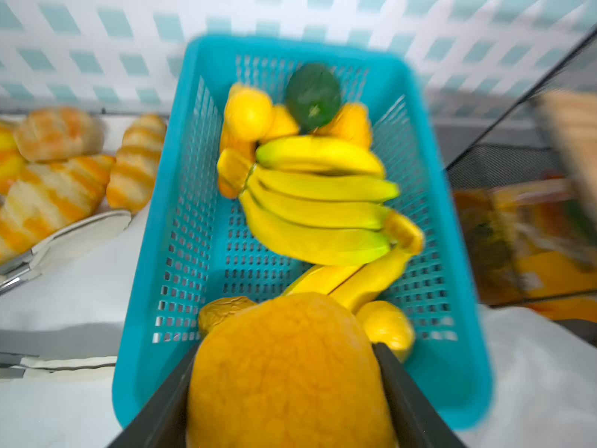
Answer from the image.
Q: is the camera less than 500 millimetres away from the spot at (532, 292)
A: yes
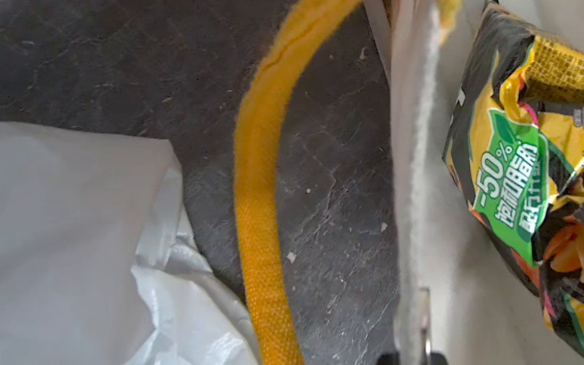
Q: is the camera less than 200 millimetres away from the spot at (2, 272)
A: yes
